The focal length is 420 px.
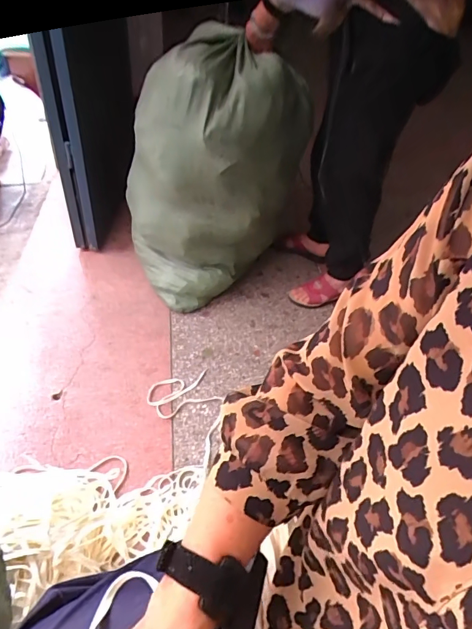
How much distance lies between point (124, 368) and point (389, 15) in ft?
3.426

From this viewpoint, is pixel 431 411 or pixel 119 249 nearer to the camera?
pixel 431 411

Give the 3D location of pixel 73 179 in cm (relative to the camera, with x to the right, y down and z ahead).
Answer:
(-53.5, -44.6, 138.1)

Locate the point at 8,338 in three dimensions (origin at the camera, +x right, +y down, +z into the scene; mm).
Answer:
(-656, 70, 1208)

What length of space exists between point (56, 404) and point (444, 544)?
102.6cm

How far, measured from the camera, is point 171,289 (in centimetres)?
131.5

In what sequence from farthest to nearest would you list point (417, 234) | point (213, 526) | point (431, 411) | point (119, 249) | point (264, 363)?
point (119, 249)
point (264, 363)
point (213, 526)
point (417, 234)
point (431, 411)

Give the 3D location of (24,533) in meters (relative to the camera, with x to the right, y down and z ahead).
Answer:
(-0.366, 0.379, 0.725)

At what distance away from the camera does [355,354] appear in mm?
280

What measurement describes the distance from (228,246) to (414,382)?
3.455ft

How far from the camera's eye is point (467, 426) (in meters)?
0.192

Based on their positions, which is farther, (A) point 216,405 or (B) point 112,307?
(B) point 112,307

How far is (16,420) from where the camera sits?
100.3 centimetres

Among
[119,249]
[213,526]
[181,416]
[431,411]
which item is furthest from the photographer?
[119,249]

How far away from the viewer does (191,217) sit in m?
1.207

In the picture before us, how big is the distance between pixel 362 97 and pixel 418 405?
1.007 m

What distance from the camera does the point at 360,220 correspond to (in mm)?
1301

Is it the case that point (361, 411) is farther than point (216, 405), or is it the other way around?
point (216, 405)

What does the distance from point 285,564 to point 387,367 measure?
21.4 centimetres

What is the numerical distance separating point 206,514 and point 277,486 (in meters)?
0.054

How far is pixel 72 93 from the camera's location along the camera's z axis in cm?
107.9

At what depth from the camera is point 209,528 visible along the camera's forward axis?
29.0cm

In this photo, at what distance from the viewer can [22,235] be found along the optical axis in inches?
64.73
